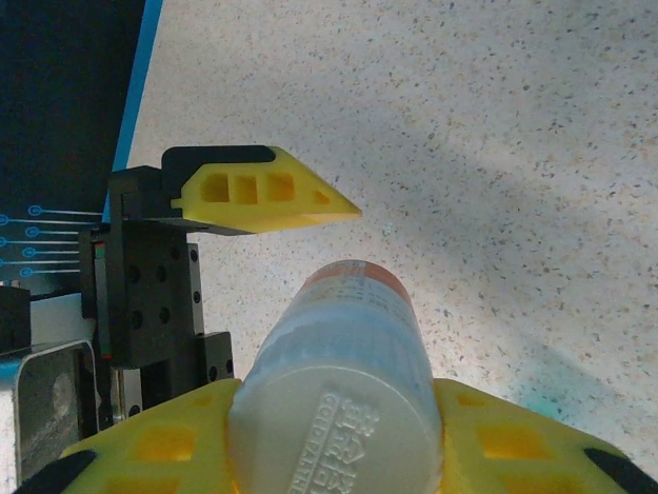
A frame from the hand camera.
Relative to the camera, is the surface at 645,447 farther off than the surface at 37,90? no
what depth is the surface at 646,400 at
(Unit: mm) Digits only. 197
What's the distance from my viewpoint to the surface at 296,346 in mm? Digits only. 78
Give the depth of the surface at 372,352 relative to the camera. (Unit: mm) Digits only. 77
nearer the camera? the surface at 36,237 or the surface at 172,451 surface at 172,451
